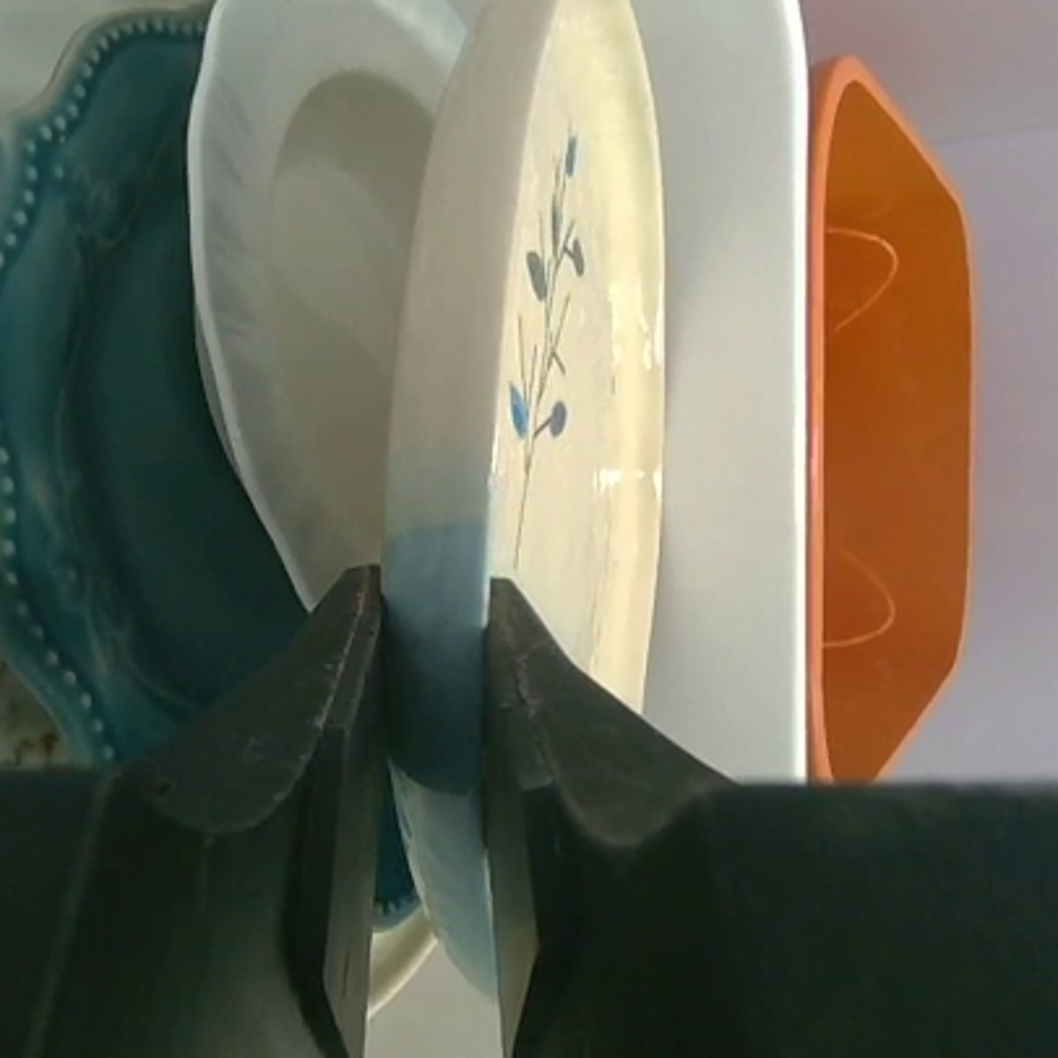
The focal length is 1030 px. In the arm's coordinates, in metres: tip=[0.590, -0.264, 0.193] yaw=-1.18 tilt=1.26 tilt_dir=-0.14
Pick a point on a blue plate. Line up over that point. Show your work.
Blue plate: at (139, 592)
Spot straight below the gripper: (133, 588)
Gap right in the picture ≈ 0.003 m
Gap up in the picture ≈ 0.000 m
Picture right, in the arm's axes = (cos(yaw), sin(yaw)) = (cos(-1.18), sin(-1.18)) = (0.381, -0.925)
Picture up, in the arm's axes = (-sin(yaw), cos(yaw)) = (0.925, 0.381)
Move = gap right × picture right + gap up × picture up = 0.003 × (0.381, -0.925) + 0.000 × (0.925, 0.381) = (0.001, -0.003) m
Goal = tip + move = (0.590, -0.264) + (0.001, -0.003) = (0.591, -0.267) m
Length of the move = √(0.001² + (-0.003)²) = 0.003 m
Lined up before moving (within 0.02 m)? 0.003 < 0.02, so yes
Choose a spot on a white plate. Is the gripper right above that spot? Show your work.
White plate: at (517, 175)
Spot straight below the gripper: (133, 588)
Gap right in the picture ≈ -0.021 m (measured in the arm's xy plane; from this camera angle, the point appears right of the landing spot)
Gap up in the picture ≈ 0.052 m
Picture right, in the arm's axes = (cos(yaw), sin(yaw)) = (cos(-1.18), sin(-1.18)) = (0.381, -0.925)
Picture up, in the arm's axes = (-sin(yaw), cos(yaw)) = (0.925, 0.381)
Move = gap right × picture right + gap up × picture up = -0.021 × (0.381, -0.925) + 0.052 × (0.925, 0.381) = (0.040, 0.039) m
Goal = tip + move = (0.590, -0.264) + (0.040, 0.039) = (0.630, -0.225) m
Length of the move = √(0.040² + 0.039²) = 0.056 m
Lined up (within 0.02 m)? 0.056 ≥ 0.02, so no
